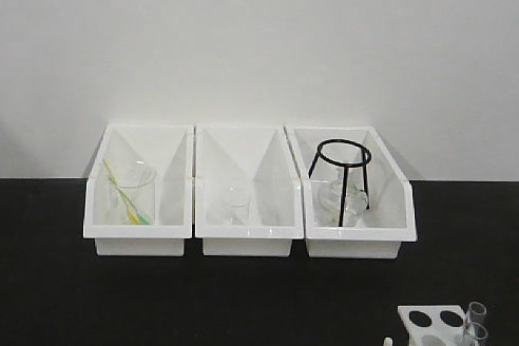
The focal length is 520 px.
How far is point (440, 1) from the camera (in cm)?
83.5
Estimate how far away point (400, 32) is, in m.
0.855
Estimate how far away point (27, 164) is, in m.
0.958
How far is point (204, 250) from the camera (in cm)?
77.1
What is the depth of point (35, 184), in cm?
96.0
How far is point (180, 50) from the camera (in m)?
0.869
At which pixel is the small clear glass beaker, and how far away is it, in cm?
(233, 207), 86.7 cm
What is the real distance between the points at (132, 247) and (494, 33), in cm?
67.5
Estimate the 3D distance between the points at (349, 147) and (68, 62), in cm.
51.0
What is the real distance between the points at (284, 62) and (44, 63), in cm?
40.3
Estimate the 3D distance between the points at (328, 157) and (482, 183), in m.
0.303
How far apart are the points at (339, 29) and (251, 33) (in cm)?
14.3
